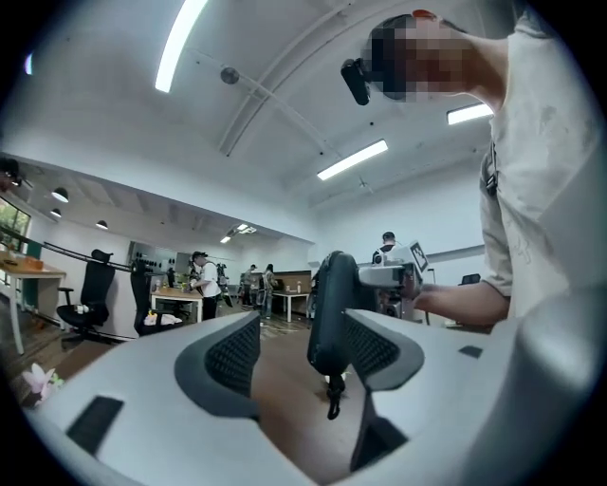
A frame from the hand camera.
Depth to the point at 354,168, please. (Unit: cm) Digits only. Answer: 277
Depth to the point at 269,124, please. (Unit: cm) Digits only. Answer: 198
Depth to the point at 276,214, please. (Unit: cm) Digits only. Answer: 314
